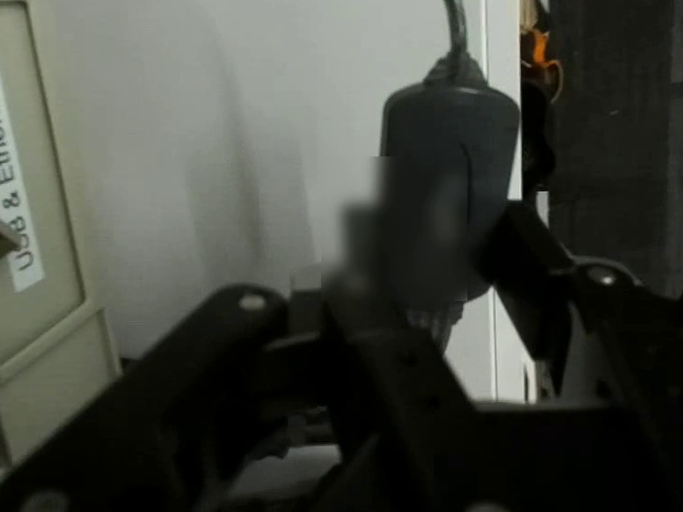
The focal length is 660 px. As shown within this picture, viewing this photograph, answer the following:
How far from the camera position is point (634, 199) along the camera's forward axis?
1.726 metres

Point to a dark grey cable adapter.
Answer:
(451, 147)

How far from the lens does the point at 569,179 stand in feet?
5.734

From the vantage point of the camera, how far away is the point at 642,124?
5.376 feet

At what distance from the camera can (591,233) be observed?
1.798 metres

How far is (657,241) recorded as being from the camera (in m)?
1.760

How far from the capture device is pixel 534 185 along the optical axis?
79.8cm

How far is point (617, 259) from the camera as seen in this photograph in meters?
1.809

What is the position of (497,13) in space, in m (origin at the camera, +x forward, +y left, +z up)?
(0.512, -0.123, 0.191)

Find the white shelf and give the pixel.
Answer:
(295, 38)

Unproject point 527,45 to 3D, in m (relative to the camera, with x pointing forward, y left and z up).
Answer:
(0.790, -0.224, 0.255)

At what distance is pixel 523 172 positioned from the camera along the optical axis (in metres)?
0.786
